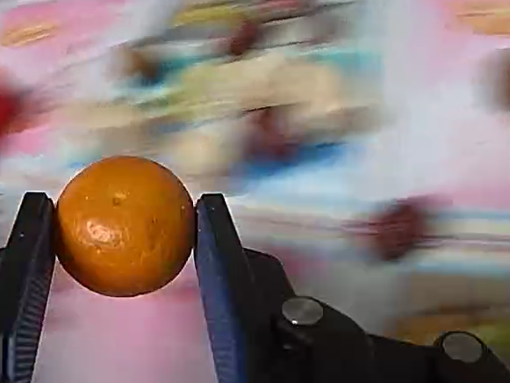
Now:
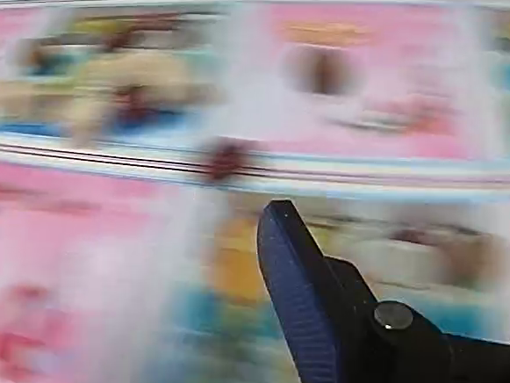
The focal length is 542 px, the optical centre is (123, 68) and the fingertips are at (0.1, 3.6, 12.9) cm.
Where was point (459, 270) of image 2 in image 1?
out of view
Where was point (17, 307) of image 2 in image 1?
out of view
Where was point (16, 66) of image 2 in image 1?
[114, 76]
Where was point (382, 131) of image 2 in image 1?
out of view
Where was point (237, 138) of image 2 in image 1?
[414, 186]
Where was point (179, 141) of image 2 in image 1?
[336, 192]
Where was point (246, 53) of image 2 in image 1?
[411, 50]
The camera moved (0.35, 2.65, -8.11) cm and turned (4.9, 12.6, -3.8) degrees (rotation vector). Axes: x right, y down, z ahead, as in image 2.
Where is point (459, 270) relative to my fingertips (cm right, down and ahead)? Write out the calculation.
In image 1: out of view, so can't triangulate
Estimated depth ≈ 17.2 cm
Right of the camera ≈ 13.2 cm
Down from the camera ≈ 7.9 cm
From the fingertips = (right, down, depth) - fingertips = (13.2, 7.9, 17.2) - (0.1, 3.6, 12.9) = (13.1, 4.3, 4.3) cm
Between the fingers? no
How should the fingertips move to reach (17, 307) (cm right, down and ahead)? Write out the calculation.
In image 1: out of view, so can't triangulate
Estimated depth ≈ 21.2 cm
Right of the camera ≈ -4.5 cm
Down from the camera ≈ 10.2 cm
From the fingertips = (right, down, depth) - fingertips = (-4.5, 10.2, 21.2) - (0.1, 3.6, 12.9) = (-4.6, 6.6, 8.3) cm
Between the fingers? no
